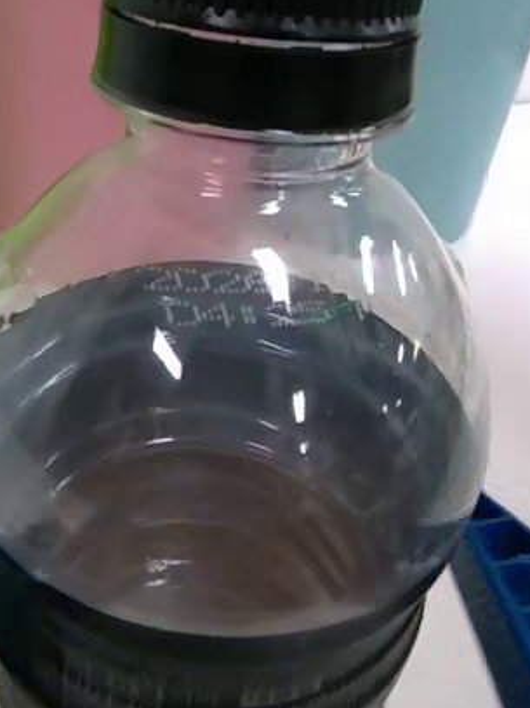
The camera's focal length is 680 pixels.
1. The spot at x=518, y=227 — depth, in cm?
About 42.9 centimeters
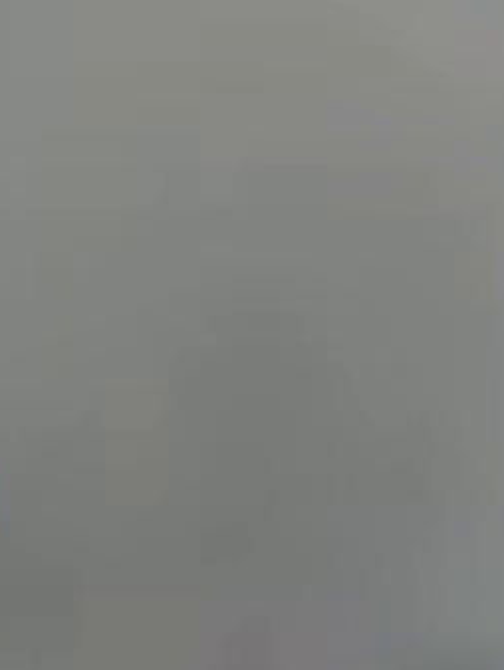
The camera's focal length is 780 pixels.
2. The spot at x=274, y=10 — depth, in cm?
About 31.1 centimeters
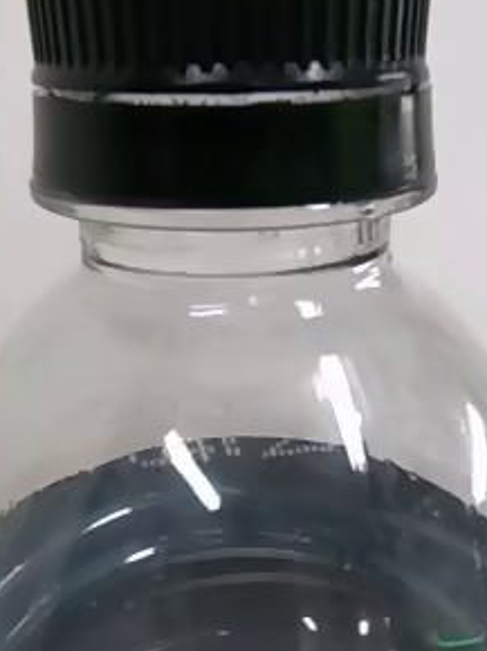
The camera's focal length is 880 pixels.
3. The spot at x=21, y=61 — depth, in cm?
About 37.6 centimeters
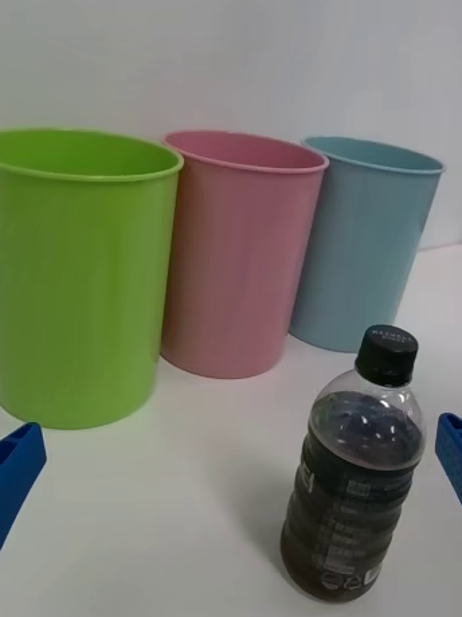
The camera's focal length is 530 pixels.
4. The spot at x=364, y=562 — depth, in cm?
About 32.6 centimeters
